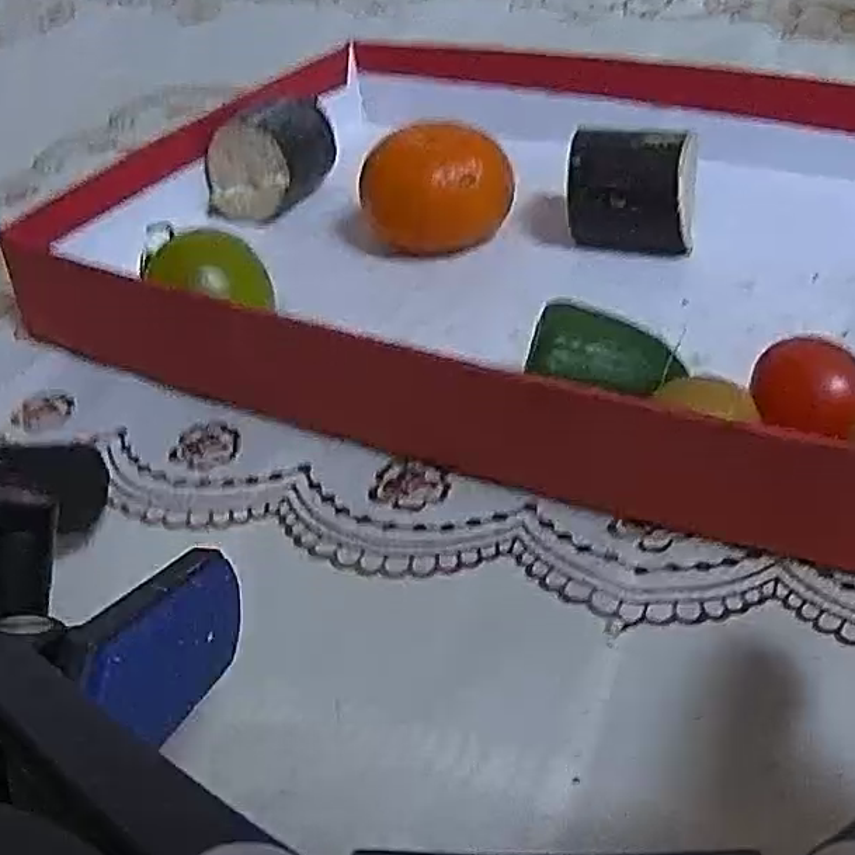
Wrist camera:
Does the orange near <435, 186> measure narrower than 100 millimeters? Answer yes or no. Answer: yes
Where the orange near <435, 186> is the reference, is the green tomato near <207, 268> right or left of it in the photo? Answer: left
